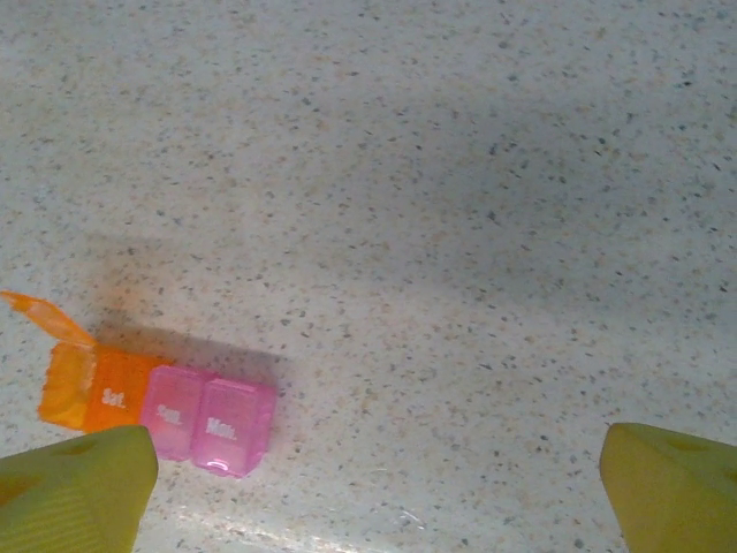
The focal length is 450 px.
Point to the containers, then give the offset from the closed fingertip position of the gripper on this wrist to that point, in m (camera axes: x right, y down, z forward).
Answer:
(161, 406), offset (-0.097, 0.022, 0.112)

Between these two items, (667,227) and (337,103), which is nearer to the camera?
(667,227)

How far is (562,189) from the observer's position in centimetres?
20.3

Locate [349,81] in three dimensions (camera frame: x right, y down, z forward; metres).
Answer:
(-0.011, -0.102, 0.229)

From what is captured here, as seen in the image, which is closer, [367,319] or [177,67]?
[367,319]

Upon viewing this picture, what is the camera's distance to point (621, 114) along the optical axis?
0.660 ft

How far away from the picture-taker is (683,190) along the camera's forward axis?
19.3cm

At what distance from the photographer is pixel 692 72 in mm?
197

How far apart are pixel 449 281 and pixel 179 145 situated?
163 millimetres

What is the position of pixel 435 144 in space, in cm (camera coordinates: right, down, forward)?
(3.2, -6.6, 21.6)

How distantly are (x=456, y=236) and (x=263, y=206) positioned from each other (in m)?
0.099

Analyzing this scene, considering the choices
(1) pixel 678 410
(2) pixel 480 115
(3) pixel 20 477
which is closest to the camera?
(3) pixel 20 477

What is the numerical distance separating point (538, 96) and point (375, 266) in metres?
0.110

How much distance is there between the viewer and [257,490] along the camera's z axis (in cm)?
21.5

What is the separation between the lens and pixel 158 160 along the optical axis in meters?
0.246

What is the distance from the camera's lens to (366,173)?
22.2 cm

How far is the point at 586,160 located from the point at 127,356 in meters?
0.232

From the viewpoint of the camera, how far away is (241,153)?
236 mm
